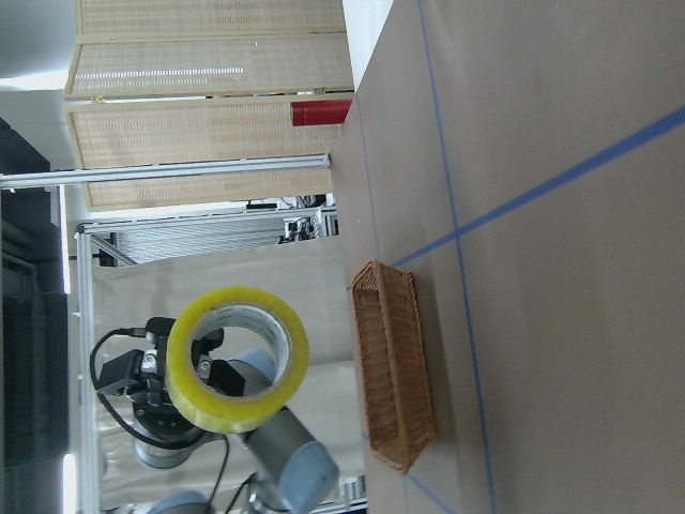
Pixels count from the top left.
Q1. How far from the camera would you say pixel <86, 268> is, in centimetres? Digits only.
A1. 190.7

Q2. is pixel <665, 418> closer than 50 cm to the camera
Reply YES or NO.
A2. YES

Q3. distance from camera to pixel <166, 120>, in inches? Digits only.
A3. 70.3

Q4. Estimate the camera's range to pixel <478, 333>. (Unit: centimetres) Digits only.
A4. 61.5

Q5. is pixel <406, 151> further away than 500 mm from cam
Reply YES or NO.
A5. YES

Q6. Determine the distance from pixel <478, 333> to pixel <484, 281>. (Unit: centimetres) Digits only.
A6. 7.2

